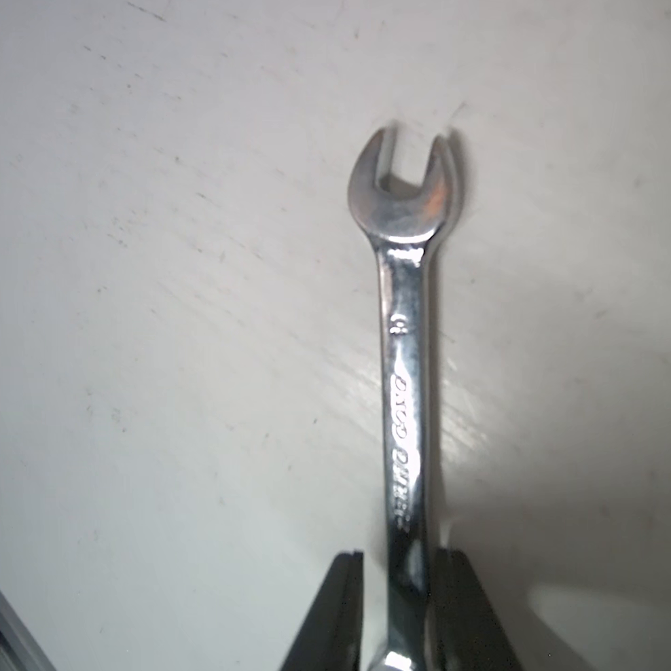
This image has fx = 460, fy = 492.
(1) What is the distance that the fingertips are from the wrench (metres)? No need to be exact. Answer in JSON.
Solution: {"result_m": 0.07}
